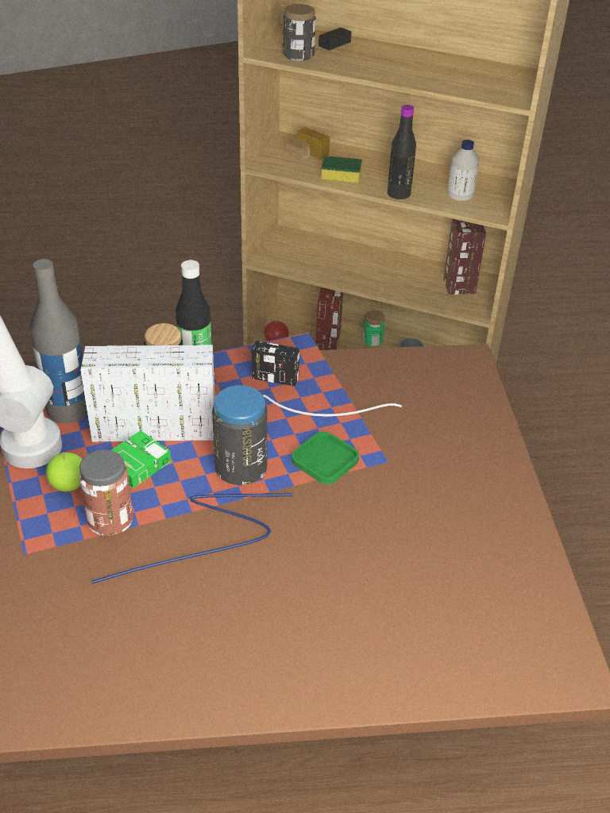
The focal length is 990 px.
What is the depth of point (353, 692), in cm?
133.6
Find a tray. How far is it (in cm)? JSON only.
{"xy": [325, 457], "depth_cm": 166.3}
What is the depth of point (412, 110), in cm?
236.6
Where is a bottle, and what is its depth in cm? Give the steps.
Pixel: (57, 348)
Endpoints: (32, 345), (78, 337)
Size in pixels = sqrt((78 - 32)^2 + (345 - 337)^2) = 47 px
Real size: about 7.5 cm
Depth = focal length * real size / size in pixels = 990 * 7.5 / 47 = 158.0 cm
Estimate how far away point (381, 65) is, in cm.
238.5
